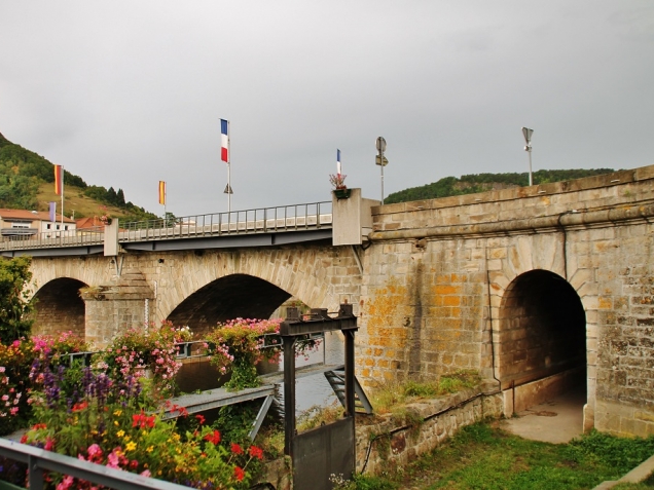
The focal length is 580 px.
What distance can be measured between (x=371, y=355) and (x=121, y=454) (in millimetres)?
11249

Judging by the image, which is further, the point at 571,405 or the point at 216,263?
the point at 216,263

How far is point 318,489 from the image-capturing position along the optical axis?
7.66m

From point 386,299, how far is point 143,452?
1090 centimetres

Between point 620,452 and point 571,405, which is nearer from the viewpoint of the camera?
point 620,452

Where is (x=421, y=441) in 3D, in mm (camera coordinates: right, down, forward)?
(1558, 3255, 9606)

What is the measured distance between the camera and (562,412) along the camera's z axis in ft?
41.3

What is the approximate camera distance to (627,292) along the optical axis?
10.5 meters

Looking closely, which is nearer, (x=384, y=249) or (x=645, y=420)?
(x=645, y=420)

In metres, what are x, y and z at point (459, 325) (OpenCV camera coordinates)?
(3.01, 1.83, 13.22)

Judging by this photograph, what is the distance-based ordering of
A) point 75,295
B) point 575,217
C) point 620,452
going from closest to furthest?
point 620,452 → point 575,217 → point 75,295

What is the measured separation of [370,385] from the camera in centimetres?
1484

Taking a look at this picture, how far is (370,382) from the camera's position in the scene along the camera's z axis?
14.9m

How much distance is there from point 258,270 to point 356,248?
215 inches

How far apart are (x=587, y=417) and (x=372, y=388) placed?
5.39m

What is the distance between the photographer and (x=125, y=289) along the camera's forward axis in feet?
80.5

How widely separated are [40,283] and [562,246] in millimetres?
32320

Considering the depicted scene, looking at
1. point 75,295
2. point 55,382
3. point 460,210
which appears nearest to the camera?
point 55,382

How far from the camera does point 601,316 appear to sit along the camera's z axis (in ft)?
35.6

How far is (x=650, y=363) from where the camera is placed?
1006 centimetres

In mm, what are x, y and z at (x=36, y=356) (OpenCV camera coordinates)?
(-3793, 1463, 7459)

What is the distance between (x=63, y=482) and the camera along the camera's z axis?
12.6 ft

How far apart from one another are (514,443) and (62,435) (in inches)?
328
